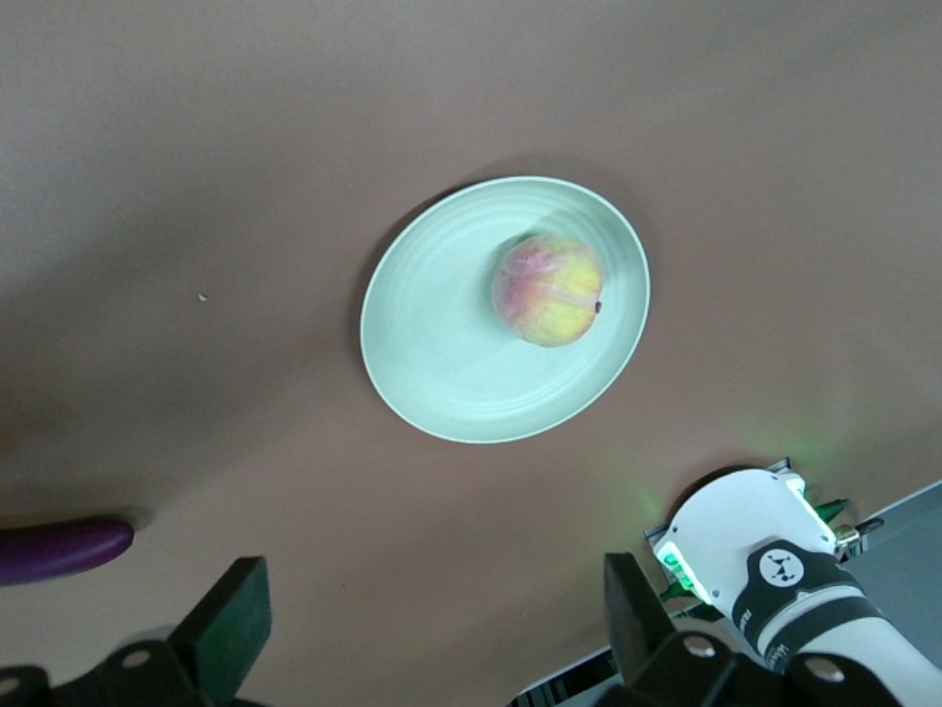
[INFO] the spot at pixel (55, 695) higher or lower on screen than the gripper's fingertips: lower
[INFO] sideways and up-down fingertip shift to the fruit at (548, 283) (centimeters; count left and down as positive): (-6.0, -8.2)
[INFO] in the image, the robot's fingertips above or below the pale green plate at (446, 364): below
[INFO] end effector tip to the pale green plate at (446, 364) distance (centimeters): 29.4
